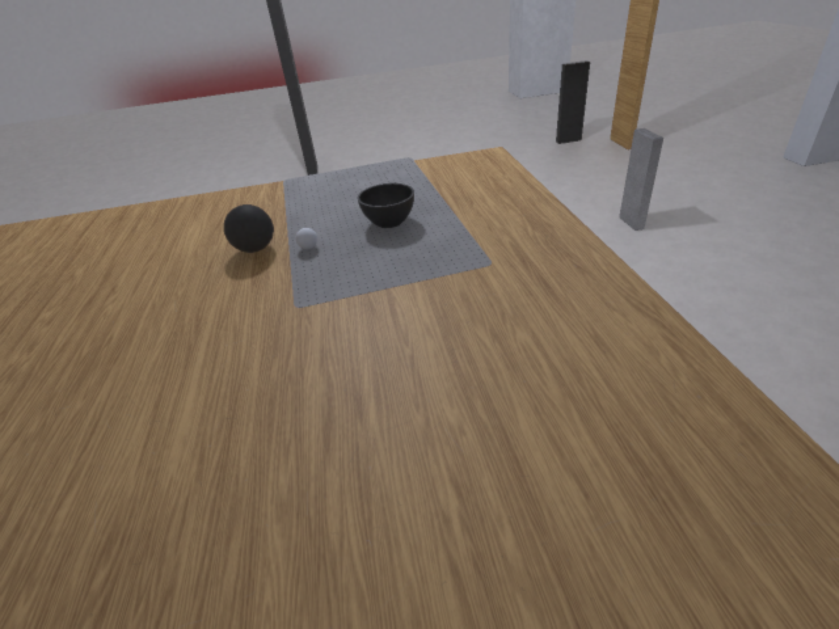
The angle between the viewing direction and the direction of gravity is 53°.
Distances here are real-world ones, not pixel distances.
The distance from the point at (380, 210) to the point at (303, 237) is 11.3 centimetres.
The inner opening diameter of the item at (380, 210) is 7.7 centimetres.
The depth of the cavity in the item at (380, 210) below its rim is 3.5 centimetres.
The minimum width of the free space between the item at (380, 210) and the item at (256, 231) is 12.4 centimetres.
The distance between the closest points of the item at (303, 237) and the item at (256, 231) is 3.4 centimetres.
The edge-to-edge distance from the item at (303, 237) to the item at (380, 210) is 7.4 centimetres.
